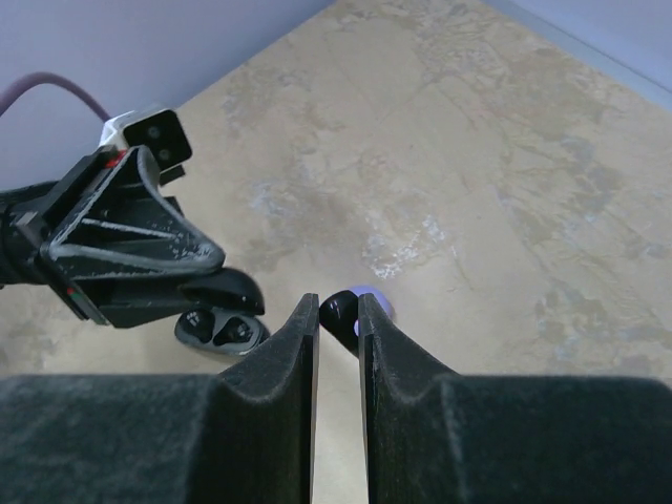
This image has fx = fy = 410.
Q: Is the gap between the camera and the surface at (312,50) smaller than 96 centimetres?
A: Yes.
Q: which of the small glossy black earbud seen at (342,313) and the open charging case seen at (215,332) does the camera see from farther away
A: The open charging case.
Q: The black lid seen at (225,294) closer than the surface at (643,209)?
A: Yes.
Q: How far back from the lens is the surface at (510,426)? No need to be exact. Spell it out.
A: Three centimetres.
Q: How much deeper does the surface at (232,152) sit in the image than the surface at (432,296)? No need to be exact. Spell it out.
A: Fourteen centimetres.
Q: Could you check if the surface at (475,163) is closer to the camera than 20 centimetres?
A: No.
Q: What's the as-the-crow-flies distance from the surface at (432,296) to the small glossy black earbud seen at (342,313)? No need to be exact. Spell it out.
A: Twenty-two centimetres.
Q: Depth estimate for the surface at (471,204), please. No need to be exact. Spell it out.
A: Thirty-seven centimetres.
